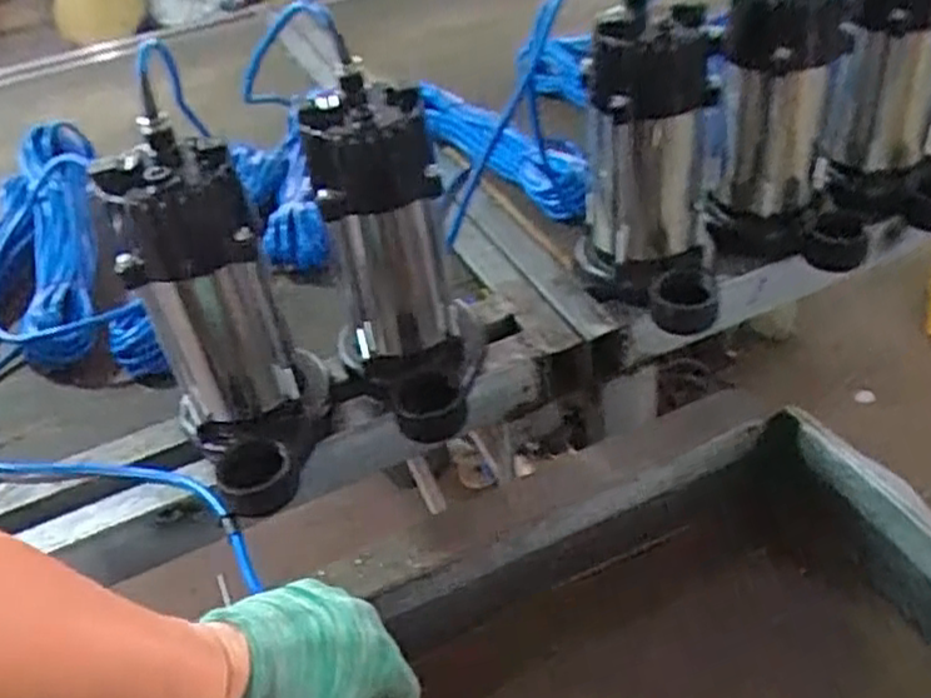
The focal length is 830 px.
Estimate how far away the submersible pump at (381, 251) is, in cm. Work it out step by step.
Edge pixels: (342, 65), (440, 442)
Real span ≈ 28.9 cm
Span in the image = sqrt((440 - 342)^2 + (442 - 65)^2) = 390 px
Depth = focal length * real span / span in the image = 830 * 28.9 / 390 = 61.5 cm
